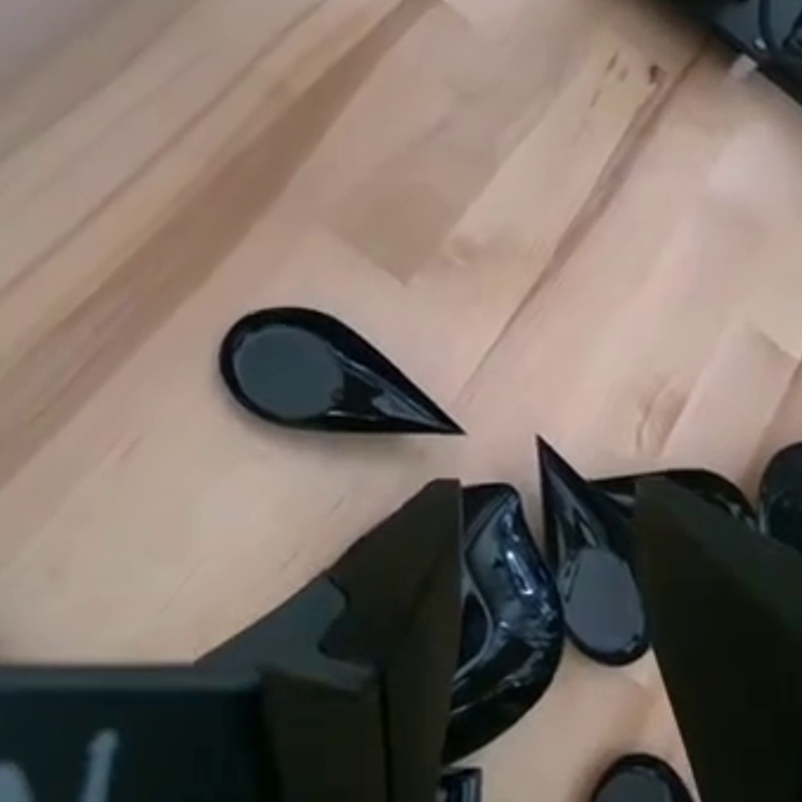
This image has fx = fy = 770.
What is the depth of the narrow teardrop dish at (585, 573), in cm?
30.5
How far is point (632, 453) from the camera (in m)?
0.349
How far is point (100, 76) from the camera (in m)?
0.321
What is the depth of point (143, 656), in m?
0.259
